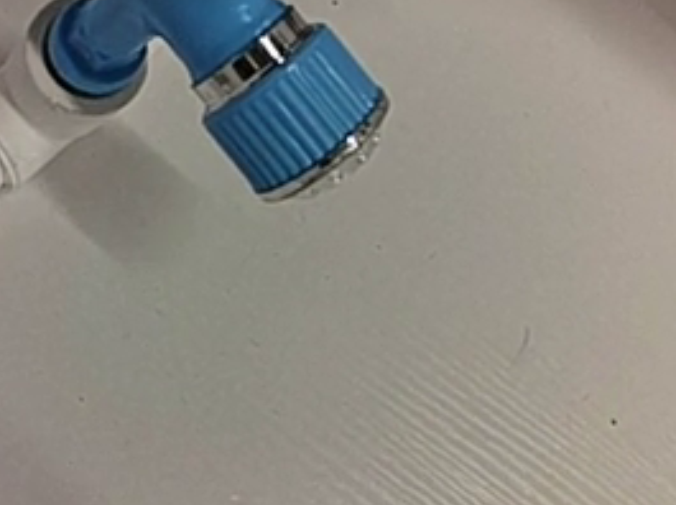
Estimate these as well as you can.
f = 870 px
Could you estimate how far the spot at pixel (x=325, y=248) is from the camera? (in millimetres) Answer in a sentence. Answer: The spot at pixel (x=325, y=248) lies at roughly 299 mm from the camera.
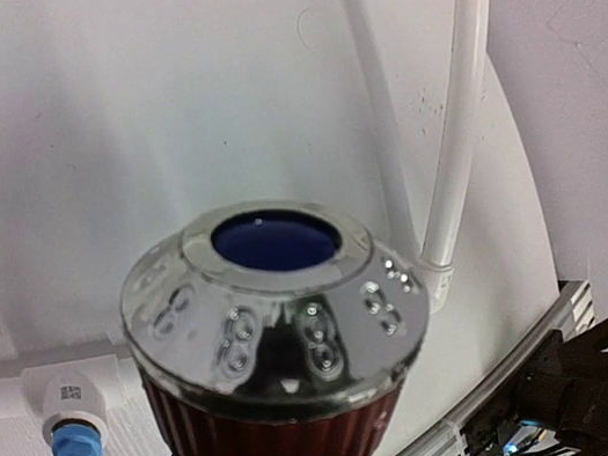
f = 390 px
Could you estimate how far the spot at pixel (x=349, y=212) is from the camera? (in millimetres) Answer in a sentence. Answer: The spot at pixel (x=349, y=212) lies at roughly 314 mm from the camera.
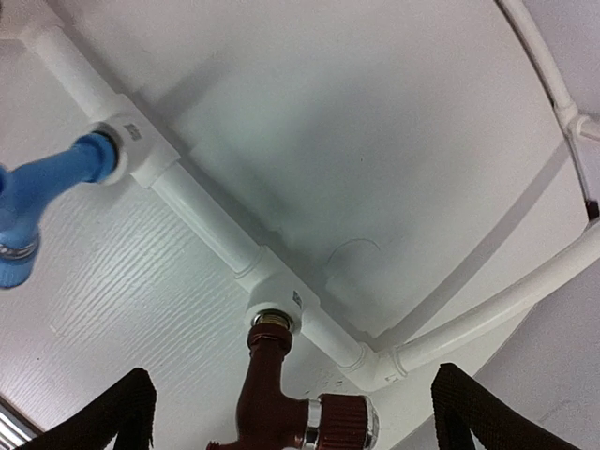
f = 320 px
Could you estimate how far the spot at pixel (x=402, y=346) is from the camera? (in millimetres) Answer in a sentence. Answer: The spot at pixel (x=402, y=346) lies at roughly 254 mm from the camera.
